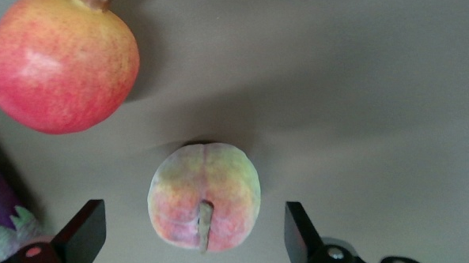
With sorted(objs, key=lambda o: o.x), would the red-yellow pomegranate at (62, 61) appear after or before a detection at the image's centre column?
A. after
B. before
B
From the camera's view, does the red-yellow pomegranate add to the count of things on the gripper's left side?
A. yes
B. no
A
